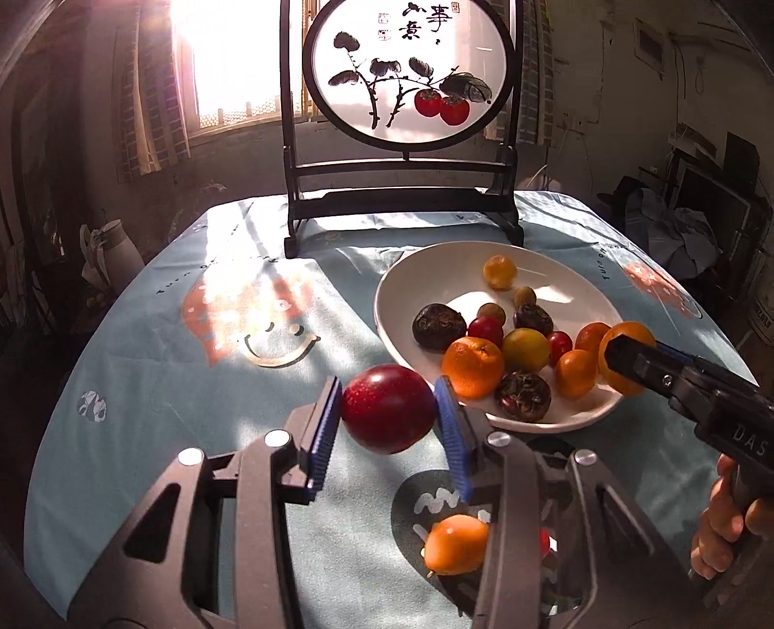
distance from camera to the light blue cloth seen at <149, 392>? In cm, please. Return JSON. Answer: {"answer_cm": 19.6}
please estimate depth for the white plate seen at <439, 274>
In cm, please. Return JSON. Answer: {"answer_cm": 32.8}
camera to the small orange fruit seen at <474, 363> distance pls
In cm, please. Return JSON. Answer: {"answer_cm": 19.1}
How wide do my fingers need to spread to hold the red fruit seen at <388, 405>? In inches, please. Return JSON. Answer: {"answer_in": 1.4}
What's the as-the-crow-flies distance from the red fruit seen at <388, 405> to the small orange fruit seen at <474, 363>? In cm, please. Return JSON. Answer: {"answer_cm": 10.2}
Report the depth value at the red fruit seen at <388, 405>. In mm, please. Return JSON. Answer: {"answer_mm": 107}
